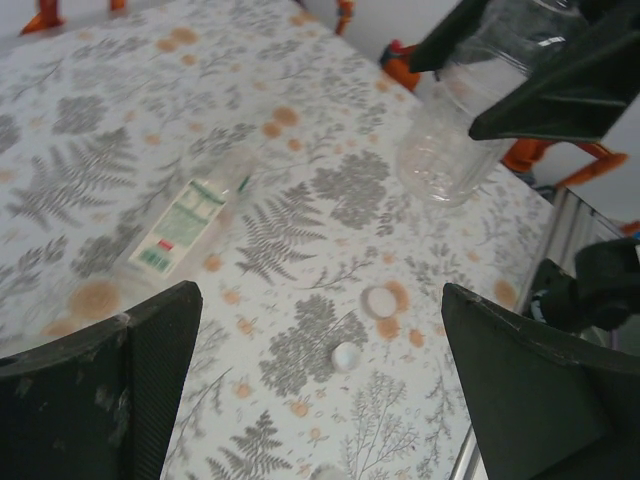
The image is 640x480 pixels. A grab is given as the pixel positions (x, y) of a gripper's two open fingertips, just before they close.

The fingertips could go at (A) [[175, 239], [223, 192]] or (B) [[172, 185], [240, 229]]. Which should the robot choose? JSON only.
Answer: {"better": "B", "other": "too_narrow"}

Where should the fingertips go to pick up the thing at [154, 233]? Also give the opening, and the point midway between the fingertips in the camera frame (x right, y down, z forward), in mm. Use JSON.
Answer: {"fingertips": [[167, 199], [231, 229]], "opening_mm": 73, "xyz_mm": [-123, -28, 413]}

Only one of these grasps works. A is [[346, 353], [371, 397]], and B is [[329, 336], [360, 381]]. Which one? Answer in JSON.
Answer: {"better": "B", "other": "finger_hits_object"}

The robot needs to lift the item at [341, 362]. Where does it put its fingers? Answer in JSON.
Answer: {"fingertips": [[331, 338], [356, 380]]}

